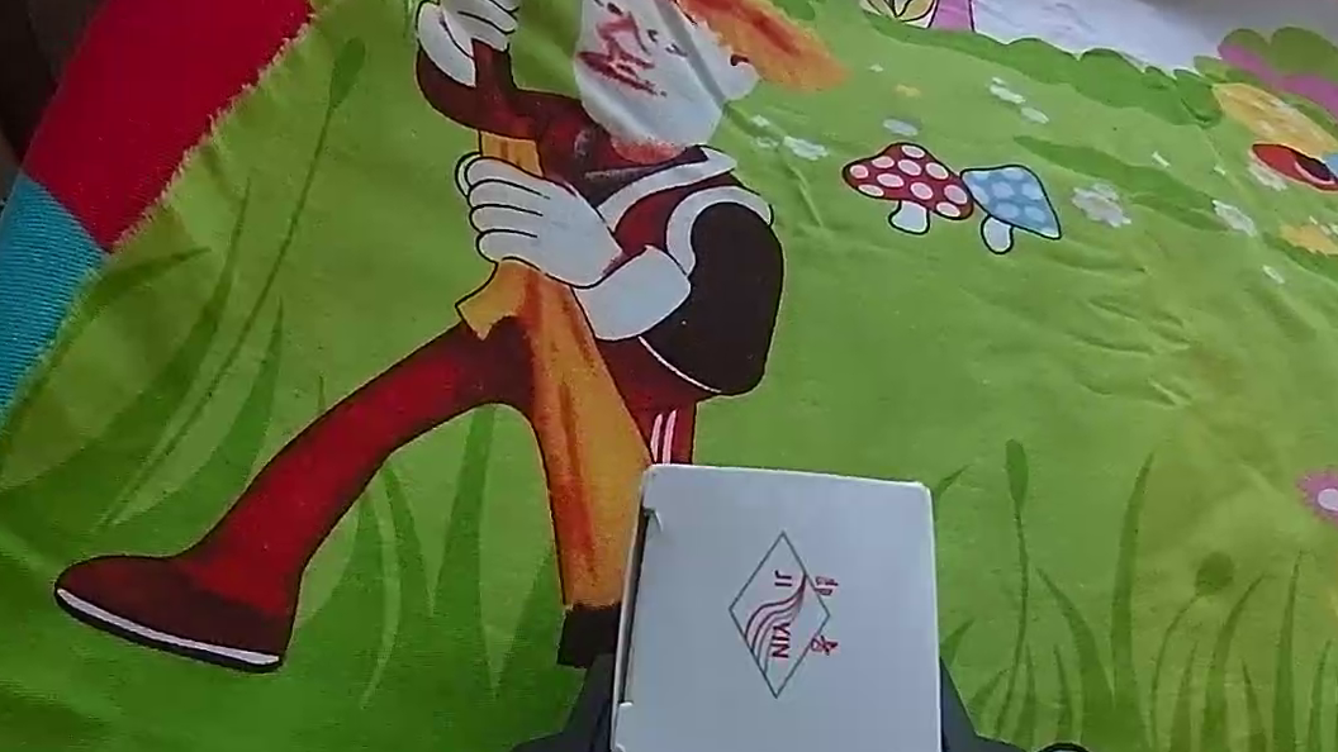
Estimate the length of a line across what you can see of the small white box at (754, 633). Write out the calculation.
Real span: about 4.0 cm
Opposite edges: (622, 625), (938, 646)
Span in the image = sqrt((938 - 622)^2 + (646 - 625)^2) = 317 px
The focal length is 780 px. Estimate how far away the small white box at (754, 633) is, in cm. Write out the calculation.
Distance = focal length * real span / span in the image = 780 * 4.0 / 317 = 9.8 cm
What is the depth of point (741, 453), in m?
0.160
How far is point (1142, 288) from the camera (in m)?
0.204
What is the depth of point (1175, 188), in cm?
23.4
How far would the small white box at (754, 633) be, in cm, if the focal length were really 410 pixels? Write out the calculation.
Distance = focal length * real span / span in the image = 410 * 4.0 / 317 = 5.2 cm
